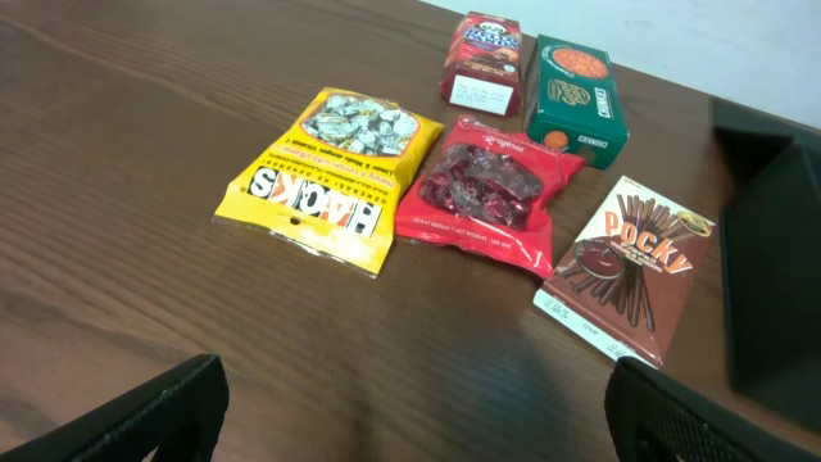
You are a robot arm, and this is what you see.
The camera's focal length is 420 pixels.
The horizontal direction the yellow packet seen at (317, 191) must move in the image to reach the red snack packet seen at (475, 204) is right.
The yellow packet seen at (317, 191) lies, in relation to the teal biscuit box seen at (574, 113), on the left side of it in the image.
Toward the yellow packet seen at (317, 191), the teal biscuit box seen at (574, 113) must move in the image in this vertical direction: down.
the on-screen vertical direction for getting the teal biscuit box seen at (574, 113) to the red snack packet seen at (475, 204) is down
